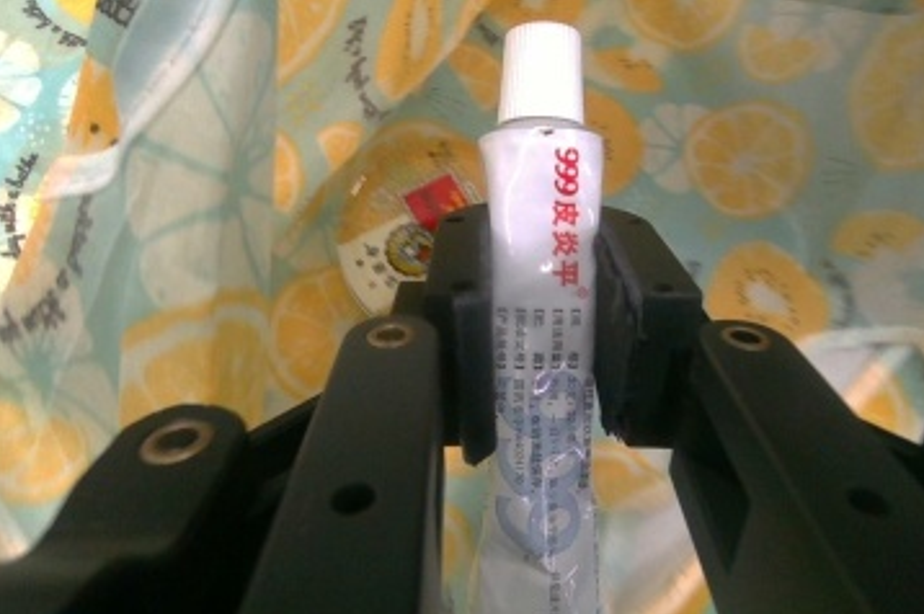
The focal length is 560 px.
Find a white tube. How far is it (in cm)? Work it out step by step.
Location: (543, 192)
Opposite edges: (490, 319), (593, 320)
Size in pixels = √((593 - 490)² + (320 - 319)²) = 103 px
Actual size ≈ 1.6 cm
Distance from the camera = focal length · actual size / size in pixels = 560 · 1.6 / 103 = 8.7 cm
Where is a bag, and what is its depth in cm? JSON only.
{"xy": [793, 153], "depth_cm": 21.8}
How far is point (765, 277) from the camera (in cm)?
21.6
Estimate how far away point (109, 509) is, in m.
0.053
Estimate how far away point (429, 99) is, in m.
0.220
